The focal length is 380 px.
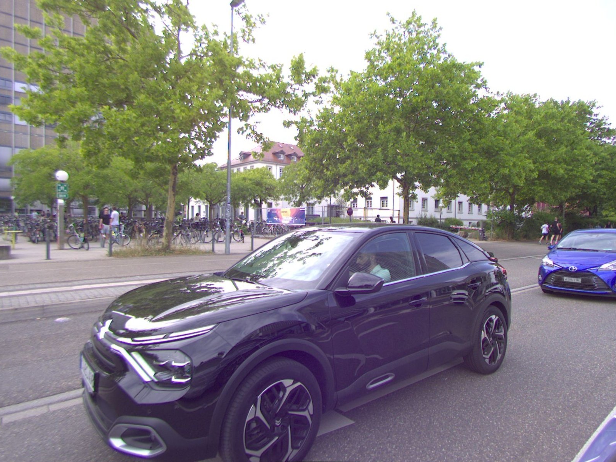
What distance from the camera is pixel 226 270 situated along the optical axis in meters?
3.73

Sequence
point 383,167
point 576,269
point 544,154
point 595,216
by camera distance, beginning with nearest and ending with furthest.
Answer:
point 576,269
point 383,167
point 544,154
point 595,216

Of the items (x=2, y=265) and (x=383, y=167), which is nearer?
(x=2, y=265)

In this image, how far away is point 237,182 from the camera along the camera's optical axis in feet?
111

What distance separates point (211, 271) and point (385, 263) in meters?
1.62

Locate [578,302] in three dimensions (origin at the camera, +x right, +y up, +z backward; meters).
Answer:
(5.35, -1.36, -7.41)

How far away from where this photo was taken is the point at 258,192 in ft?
115

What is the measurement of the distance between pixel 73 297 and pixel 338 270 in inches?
183

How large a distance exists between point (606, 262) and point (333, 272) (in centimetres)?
671

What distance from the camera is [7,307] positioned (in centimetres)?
568

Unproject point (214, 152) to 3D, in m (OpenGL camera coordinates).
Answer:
(-3.65, 2.97, -15.03)

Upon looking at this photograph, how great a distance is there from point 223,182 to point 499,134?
22473 millimetres

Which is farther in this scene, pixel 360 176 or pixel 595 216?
pixel 595 216

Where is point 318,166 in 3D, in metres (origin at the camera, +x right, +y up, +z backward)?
(0.62, 3.44, -21.20)

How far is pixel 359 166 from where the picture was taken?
19.6m

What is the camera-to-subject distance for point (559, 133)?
26804mm

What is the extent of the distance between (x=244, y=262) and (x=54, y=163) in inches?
909

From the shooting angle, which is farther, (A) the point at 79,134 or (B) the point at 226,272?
(A) the point at 79,134

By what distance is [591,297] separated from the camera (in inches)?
312

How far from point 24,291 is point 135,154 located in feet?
21.4

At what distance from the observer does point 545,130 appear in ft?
89.2

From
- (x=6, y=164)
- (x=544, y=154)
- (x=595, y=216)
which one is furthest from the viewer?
(x=595, y=216)

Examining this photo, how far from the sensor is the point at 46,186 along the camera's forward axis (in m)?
22.8
